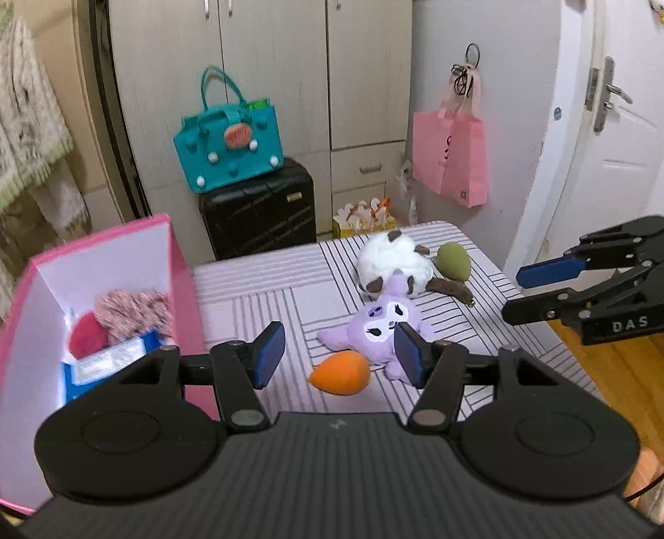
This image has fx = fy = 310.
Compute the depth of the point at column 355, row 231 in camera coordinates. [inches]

approximately 49.8 in

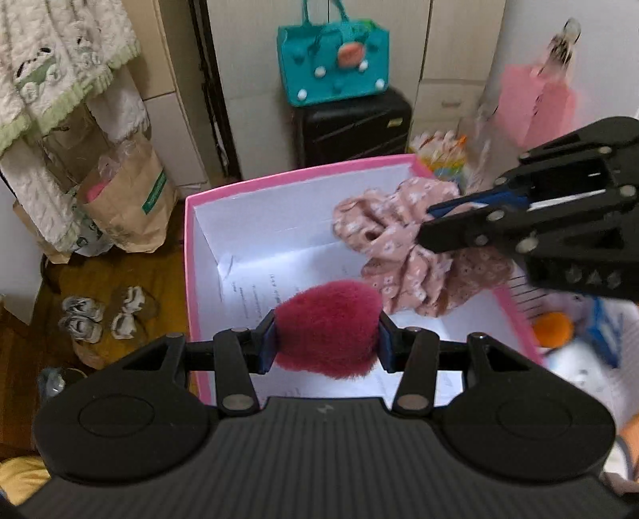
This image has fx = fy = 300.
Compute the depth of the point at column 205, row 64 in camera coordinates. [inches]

approximately 36.2 in

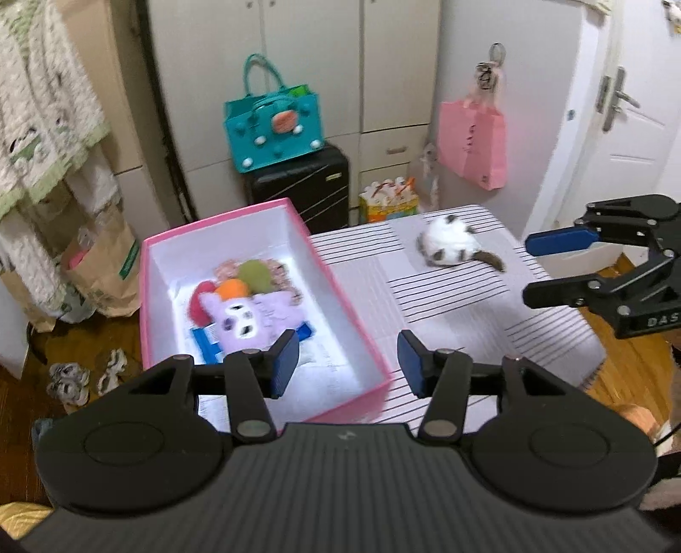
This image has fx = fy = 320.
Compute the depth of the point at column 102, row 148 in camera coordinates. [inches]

approximately 35.2 in

